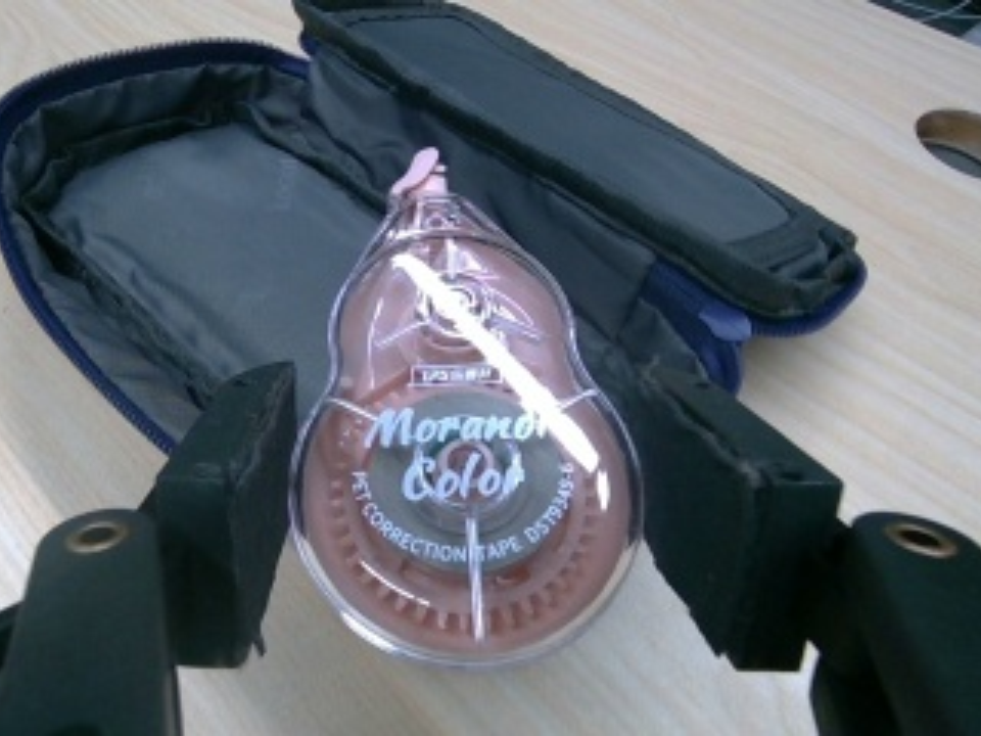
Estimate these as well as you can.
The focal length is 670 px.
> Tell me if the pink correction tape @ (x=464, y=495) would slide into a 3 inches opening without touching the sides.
Yes
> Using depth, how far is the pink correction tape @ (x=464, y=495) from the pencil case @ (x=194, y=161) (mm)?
208 millimetres
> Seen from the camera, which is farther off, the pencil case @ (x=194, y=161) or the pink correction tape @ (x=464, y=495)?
The pencil case
